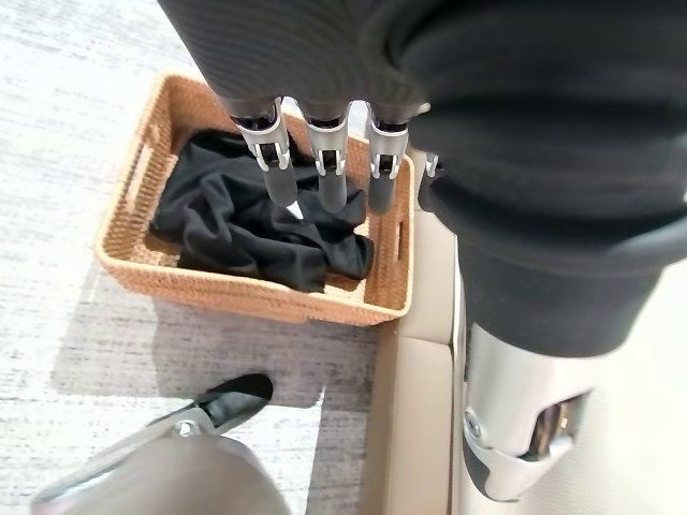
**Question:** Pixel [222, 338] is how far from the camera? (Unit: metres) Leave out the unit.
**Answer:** 0.595

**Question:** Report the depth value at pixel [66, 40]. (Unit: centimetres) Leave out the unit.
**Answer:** 65.4

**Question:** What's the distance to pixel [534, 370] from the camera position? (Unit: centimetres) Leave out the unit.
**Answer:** 7.3

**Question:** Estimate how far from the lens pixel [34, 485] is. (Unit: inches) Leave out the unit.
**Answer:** 17.4

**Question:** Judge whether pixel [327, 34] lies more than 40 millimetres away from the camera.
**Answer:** Yes

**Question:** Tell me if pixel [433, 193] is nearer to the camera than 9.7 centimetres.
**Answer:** Yes

